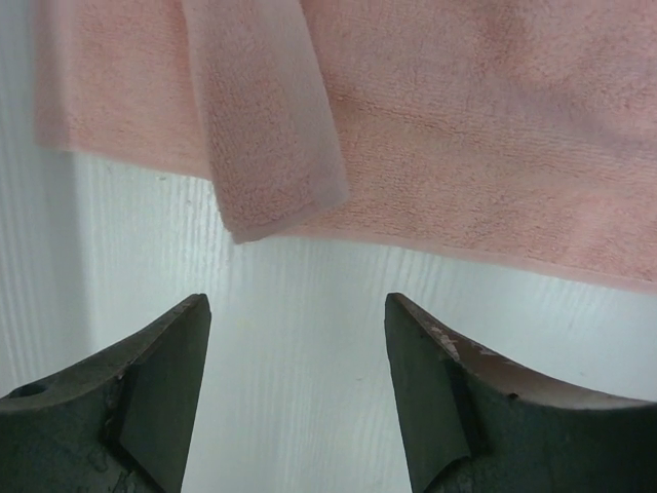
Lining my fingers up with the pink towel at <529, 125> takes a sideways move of 95mm right.
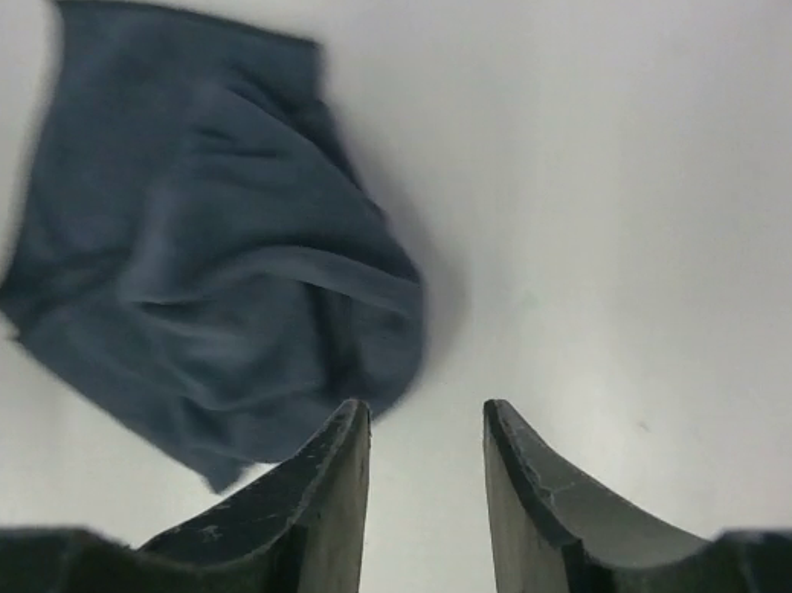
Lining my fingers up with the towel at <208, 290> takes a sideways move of 93mm left.
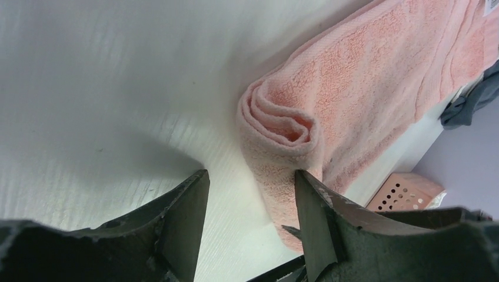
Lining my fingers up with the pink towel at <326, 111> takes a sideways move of 53mm right.
